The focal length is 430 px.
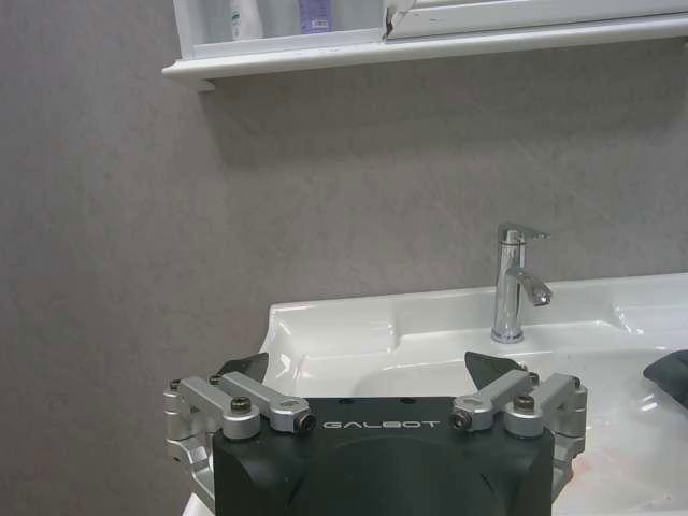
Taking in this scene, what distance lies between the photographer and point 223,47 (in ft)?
1.83

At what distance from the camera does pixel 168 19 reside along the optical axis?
0.64 m

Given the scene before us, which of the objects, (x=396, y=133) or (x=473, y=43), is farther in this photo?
(x=396, y=133)

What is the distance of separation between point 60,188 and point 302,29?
0.48 meters

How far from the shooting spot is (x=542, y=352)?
2.141 feet

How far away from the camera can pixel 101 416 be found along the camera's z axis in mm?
816

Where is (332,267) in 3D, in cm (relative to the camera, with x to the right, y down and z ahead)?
(-2.3, 0.6, 73.4)

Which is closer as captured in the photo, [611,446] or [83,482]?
[611,446]

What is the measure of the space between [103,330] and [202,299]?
0.654 ft

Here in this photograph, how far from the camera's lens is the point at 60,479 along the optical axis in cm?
85.4

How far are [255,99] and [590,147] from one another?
545mm

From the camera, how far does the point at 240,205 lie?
71.0cm

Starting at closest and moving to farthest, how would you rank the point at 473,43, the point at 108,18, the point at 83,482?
the point at 473,43 → the point at 108,18 → the point at 83,482

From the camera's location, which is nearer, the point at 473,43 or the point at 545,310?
the point at 473,43

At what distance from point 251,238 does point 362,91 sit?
0.30m

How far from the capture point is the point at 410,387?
0.64 metres

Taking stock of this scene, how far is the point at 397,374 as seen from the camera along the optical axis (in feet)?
2.10

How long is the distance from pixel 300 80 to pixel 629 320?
0.66 m

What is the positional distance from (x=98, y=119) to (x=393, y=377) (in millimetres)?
624

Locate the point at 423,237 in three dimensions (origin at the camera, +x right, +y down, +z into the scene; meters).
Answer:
(0.130, -0.045, 0.720)

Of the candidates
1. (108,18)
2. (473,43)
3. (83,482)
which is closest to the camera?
(473,43)

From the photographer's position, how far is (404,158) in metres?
0.69

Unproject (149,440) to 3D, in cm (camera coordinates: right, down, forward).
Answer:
(-38.7, 34.9, 82.9)
